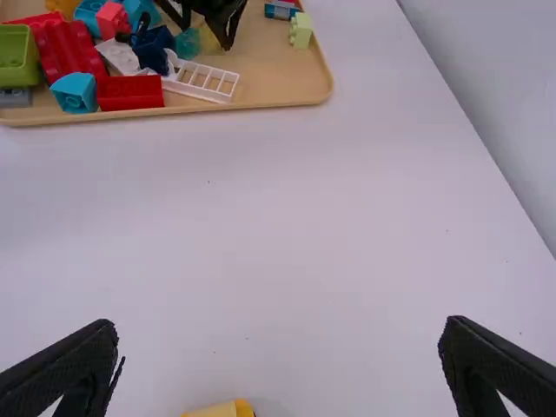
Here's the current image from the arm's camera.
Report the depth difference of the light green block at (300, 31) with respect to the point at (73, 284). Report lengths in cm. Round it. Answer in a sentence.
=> It's 15 cm farther away.
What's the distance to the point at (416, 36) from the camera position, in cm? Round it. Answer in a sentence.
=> The point at (416, 36) sits about 52 cm away.
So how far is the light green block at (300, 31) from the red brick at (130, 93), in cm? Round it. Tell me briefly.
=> ~23 cm
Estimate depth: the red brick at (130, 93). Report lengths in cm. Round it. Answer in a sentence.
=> The camera is 35 cm from the red brick at (130, 93).
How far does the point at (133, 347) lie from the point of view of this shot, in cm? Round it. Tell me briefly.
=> 27 cm, roughly.
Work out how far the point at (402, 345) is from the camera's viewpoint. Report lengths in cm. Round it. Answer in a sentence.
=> I'd say 30 cm.
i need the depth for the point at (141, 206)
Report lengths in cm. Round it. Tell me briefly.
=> Somewhere near 32 cm.
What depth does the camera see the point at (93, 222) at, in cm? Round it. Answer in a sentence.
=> The camera is 31 cm from the point at (93, 222).
